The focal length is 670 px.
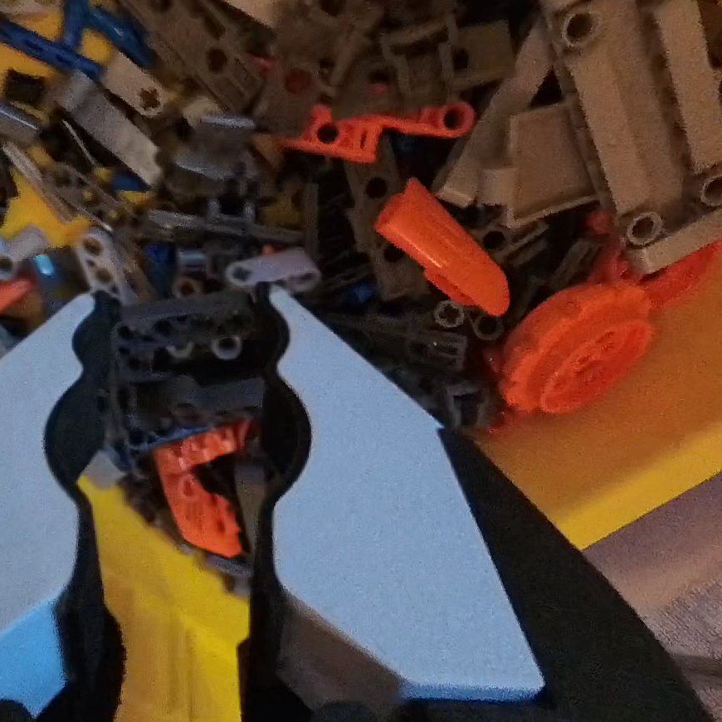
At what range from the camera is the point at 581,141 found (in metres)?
0.163

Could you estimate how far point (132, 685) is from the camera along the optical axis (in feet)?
0.460

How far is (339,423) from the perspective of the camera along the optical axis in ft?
0.320

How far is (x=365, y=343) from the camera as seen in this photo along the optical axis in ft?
0.596

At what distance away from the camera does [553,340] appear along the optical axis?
0.176 meters

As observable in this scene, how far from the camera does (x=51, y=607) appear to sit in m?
0.064
